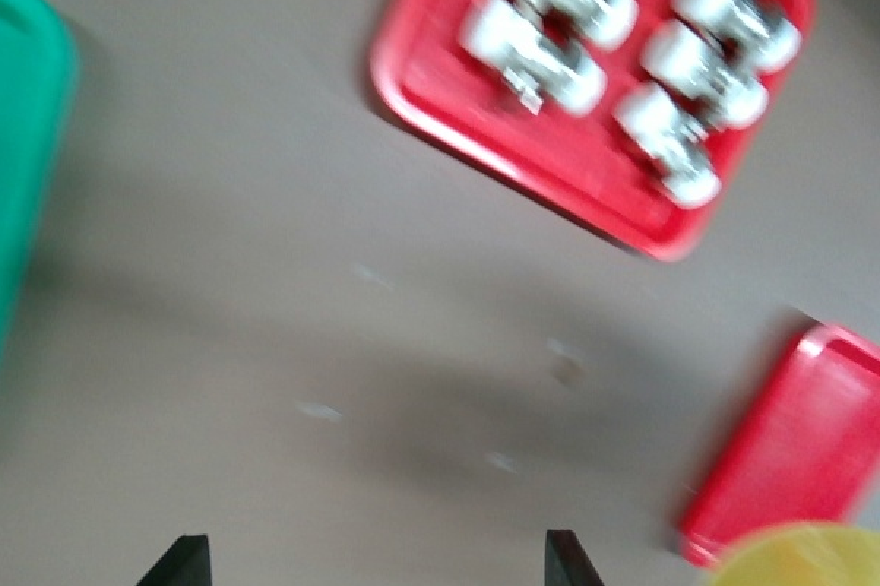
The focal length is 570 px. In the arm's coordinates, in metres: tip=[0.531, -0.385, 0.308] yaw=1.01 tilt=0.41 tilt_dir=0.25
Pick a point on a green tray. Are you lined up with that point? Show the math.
Green tray: pixel (10, 60)
Going straight down, the gripper lands at: (280, 271)
Gap right in the picture ≈ -0.149 m
Gap up in the picture ≈ 0.150 m
Picture right, in the arm's axes = (cos(yaw), sin(yaw)) = (cos(1.01), sin(1.01)) = (0.532, 0.847)
Picture up, in the arm's axes = (-sin(yaw), cos(yaw)) = (-0.847, 0.532)
Move = gap right × picture right + gap up × picture up = -0.149 × (0.532, 0.847) + 0.150 × (-0.847, 0.532) = (-0.206, -0.046) m
New position = tip + move = (0.531, -0.385) + (-0.206, -0.046) = (0.325, -0.431) m
Distance to move = √((-0.206)² + (-0.046)²) = 0.211 m
Lined up (within 0.02 m)? 0.211 ≥ 0.02, so no
